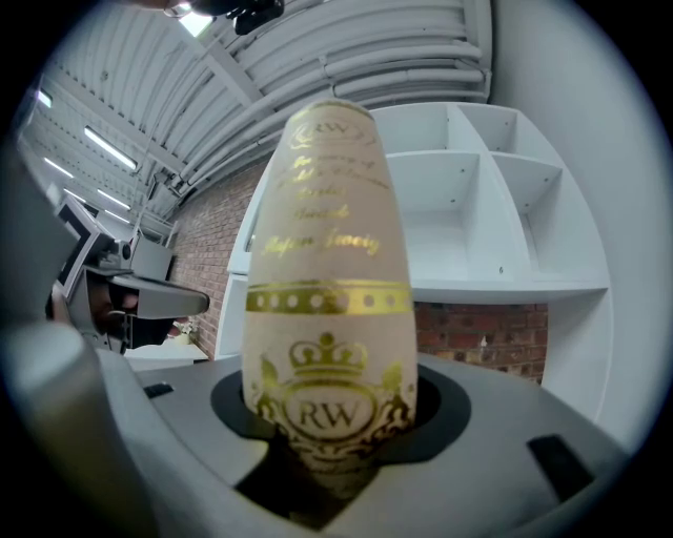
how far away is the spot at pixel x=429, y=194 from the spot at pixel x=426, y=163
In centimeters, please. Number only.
12.5
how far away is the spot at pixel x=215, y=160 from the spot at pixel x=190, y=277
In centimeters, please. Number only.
133.7
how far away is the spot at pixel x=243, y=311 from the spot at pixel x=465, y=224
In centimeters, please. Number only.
76.2
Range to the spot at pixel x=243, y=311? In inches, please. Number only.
18.1
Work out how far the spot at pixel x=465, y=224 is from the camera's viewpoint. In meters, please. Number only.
0.414
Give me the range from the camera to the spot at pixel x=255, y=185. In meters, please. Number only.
1.182
